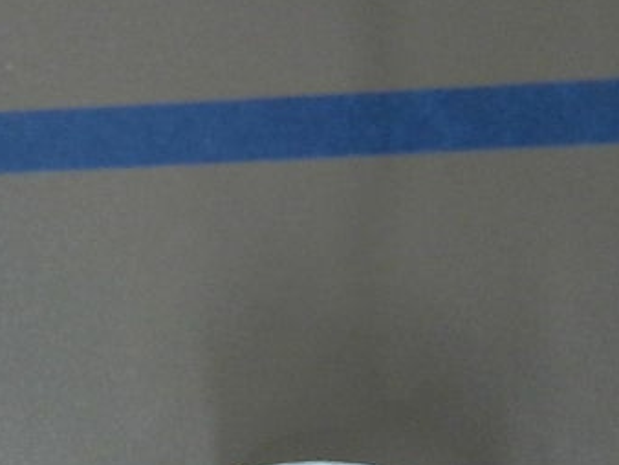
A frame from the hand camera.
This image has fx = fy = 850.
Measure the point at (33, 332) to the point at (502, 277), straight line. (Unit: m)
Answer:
0.084
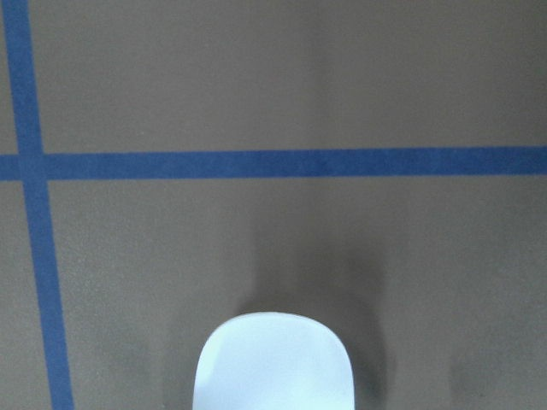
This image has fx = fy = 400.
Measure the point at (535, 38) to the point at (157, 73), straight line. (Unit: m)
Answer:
0.135
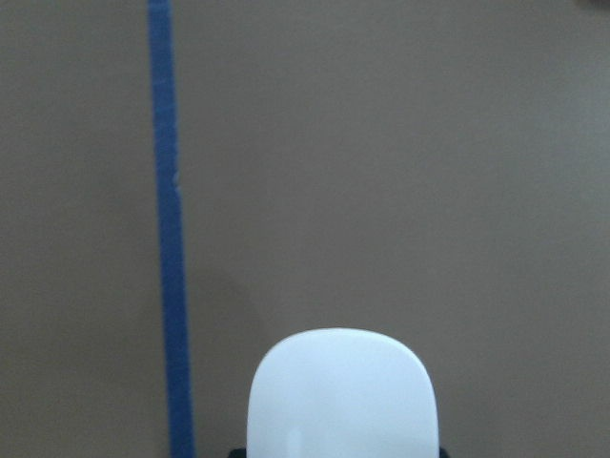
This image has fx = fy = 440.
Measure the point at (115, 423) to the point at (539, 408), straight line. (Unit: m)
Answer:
0.210
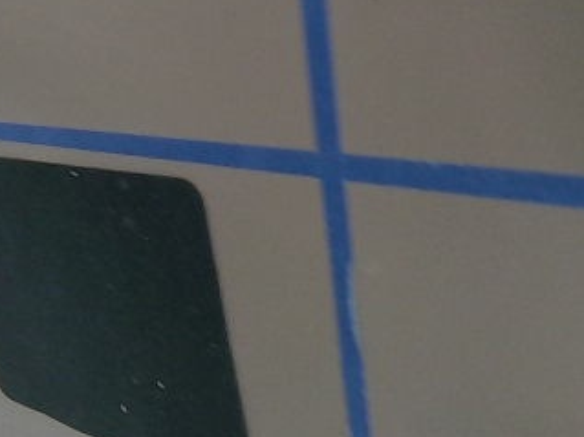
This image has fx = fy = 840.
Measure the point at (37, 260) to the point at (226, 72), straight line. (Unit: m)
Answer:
0.183
